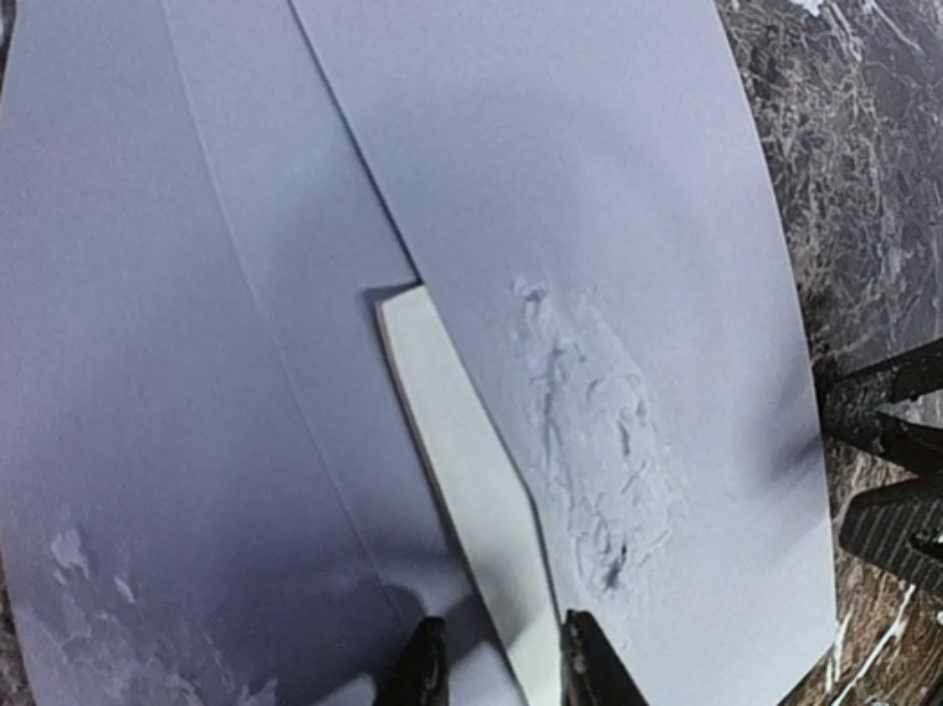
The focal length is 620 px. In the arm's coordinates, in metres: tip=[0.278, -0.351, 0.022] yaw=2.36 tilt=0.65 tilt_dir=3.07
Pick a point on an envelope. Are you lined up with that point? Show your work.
Envelope: pixel (298, 101)
Going straight down, the gripper lands at: (491, 627)
Offset right in the picture ≈ -0.030 m
Offset up in the picture ≈ 0.084 m
Picture right, in the arm's axes = (cos(yaw), sin(yaw)) = (cos(2.36), sin(2.36)) = (-0.710, 0.704)
Picture up, in the arm's axes = (-sin(yaw), cos(yaw)) = (-0.704, -0.710)
Move = offset right × picture right + offset up × picture up = -0.030 × (-0.710, 0.704) + 0.084 × (-0.704, -0.710) = (-0.038, -0.081) m
New position = tip + move = (0.278, -0.351) + (-0.038, -0.081) = (0.240, -0.432) m
Distance to move = √((-0.038)² + (-0.081)²) = 0.089 m
Lined up (within 0.02 m)? 0.089 ≥ 0.02, so no
